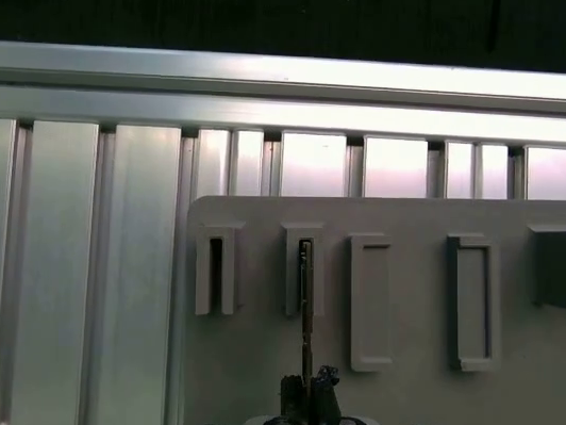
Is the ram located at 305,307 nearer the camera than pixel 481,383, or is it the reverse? the ram located at 305,307
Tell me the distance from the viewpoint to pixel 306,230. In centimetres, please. approx. 17.3 cm
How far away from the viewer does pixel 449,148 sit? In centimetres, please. approx. 20.5 cm
